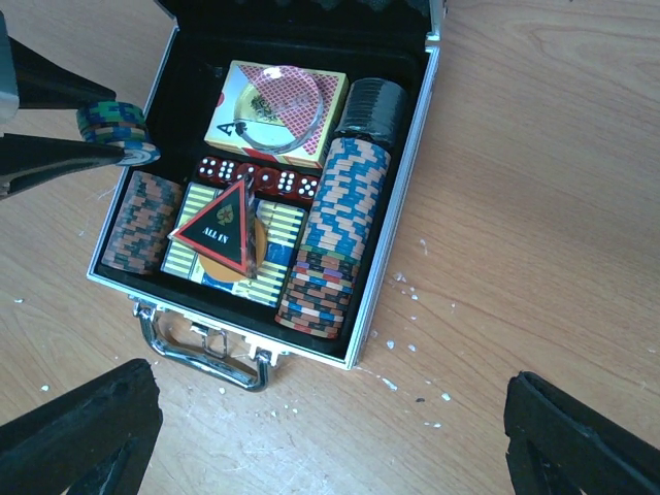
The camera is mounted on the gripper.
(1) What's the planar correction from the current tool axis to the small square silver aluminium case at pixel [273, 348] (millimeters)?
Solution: left 37 mm, down 94 mm
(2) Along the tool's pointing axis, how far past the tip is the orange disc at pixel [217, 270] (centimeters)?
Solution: about 15.5 cm
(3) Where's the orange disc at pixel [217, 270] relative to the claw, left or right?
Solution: left
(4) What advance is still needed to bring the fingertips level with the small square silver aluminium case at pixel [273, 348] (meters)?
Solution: about 0.116 m
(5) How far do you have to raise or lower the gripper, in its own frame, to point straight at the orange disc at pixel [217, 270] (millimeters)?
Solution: down 63 mm
